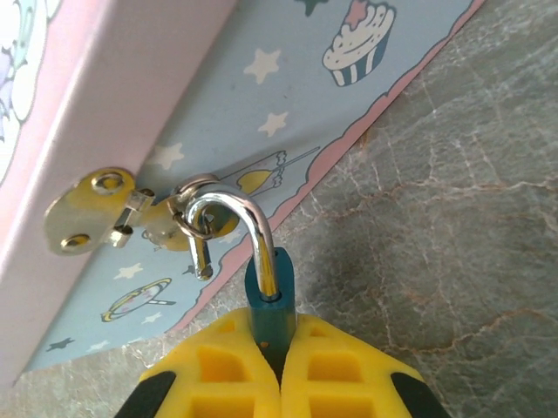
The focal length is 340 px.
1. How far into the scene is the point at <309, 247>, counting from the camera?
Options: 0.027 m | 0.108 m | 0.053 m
0.108 m
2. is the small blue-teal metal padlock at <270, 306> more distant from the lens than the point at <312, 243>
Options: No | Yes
No
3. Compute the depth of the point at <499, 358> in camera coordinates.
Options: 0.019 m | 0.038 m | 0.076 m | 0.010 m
0.076 m
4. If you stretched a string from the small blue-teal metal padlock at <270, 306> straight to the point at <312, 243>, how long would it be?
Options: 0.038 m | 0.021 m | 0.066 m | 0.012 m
0.038 m
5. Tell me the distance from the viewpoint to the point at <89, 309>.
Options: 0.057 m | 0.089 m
0.089 m
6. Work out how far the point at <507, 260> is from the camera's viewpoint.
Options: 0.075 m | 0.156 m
0.075 m
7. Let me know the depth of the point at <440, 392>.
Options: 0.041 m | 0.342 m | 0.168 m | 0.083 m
0.083 m
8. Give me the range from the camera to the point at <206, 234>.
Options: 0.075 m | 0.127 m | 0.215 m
0.075 m
